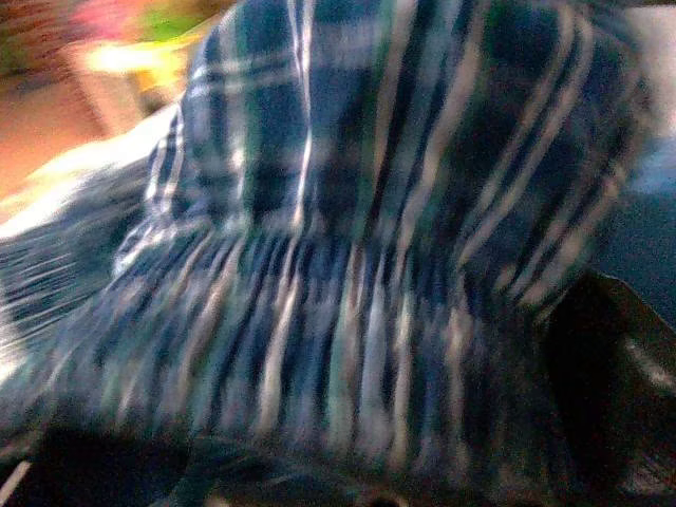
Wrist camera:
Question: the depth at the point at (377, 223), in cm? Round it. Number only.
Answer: 7

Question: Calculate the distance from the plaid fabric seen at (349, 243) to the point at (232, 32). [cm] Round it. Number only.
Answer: 4

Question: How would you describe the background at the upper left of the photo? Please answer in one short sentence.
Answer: It is a blurred area with bright patches of pink, green, yellow and orange.

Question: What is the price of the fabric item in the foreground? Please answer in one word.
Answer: Unknown

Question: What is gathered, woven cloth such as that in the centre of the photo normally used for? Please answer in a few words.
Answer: Making clothing or household textiles

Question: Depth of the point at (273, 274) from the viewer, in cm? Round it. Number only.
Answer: 6

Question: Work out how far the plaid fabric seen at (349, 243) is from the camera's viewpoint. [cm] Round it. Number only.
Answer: 7

